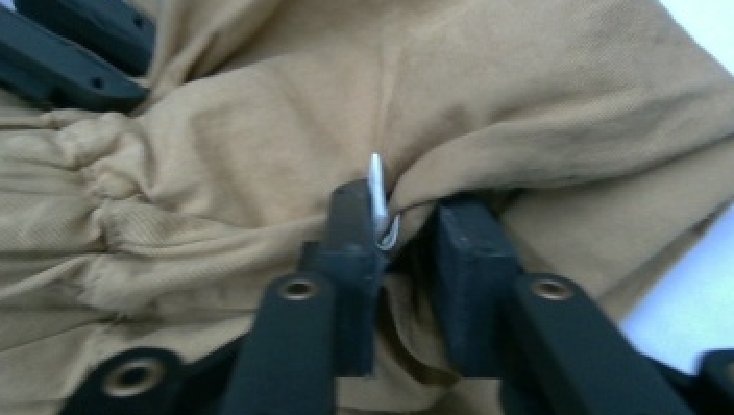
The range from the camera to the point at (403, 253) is 10 centimeters.
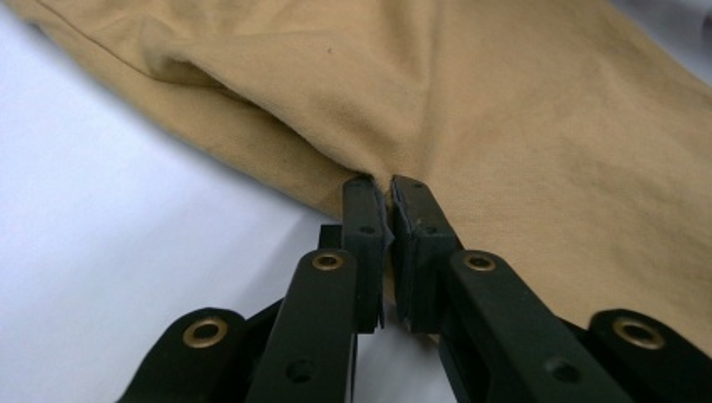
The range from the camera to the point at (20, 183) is 13 centimeters.
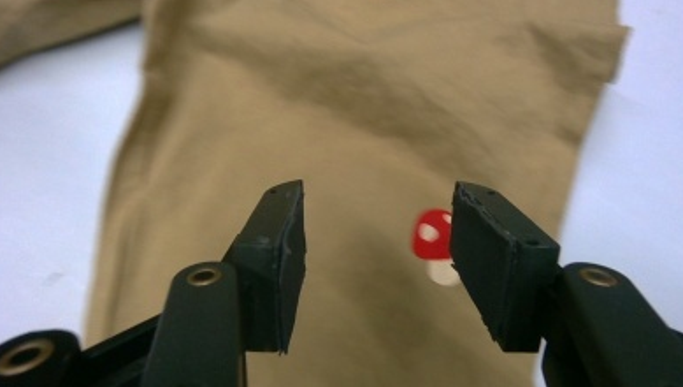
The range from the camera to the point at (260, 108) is 17 centimeters.
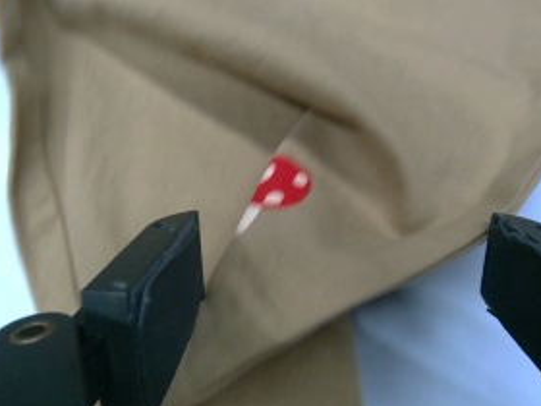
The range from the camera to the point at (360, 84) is 13 centimeters.
